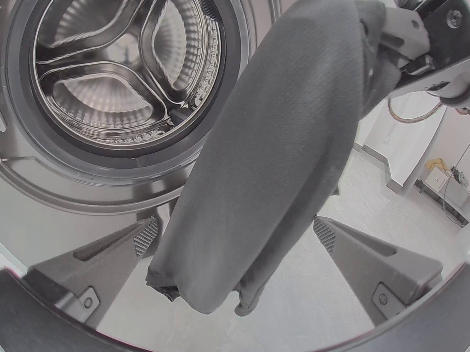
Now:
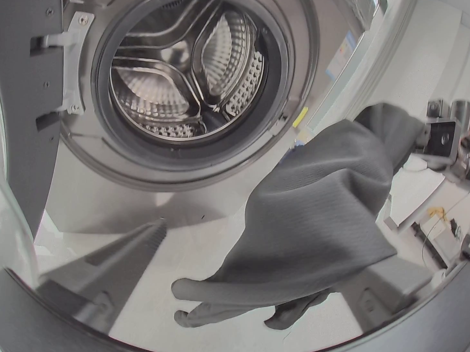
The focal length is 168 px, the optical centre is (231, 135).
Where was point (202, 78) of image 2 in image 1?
[158, 71]
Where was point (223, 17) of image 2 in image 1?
[170, 1]
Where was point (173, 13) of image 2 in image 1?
[115, 4]
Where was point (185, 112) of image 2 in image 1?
[150, 117]
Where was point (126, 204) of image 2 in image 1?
[96, 235]
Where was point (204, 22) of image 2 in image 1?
[148, 8]
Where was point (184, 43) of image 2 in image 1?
[131, 37]
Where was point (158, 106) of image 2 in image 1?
[116, 115]
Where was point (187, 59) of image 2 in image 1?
[139, 54]
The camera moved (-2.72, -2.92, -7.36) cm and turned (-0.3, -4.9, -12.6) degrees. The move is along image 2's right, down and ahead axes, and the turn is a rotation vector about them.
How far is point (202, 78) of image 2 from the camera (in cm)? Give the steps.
Match in image 1: (158, 71)
Lens distortion: too large to triangulate
Depth ≈ 52.9 cm
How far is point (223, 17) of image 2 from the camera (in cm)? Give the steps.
Match in image 1: (170, 1)
Lens distortion: too large to triangulate
Depth ≈ 44.0 cm
